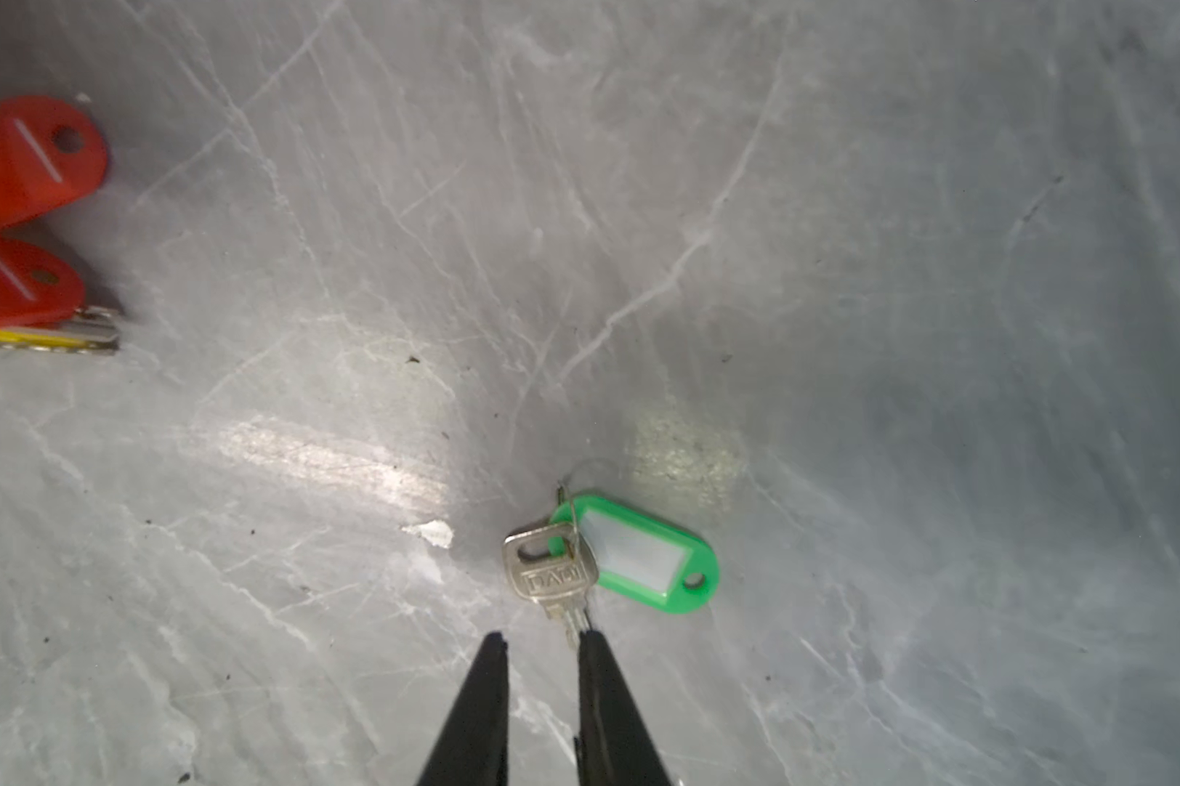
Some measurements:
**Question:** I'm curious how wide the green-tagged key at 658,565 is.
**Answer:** 22 millimetres

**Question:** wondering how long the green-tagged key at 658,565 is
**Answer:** 49 millimetres

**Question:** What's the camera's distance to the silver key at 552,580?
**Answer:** 134 millimetres

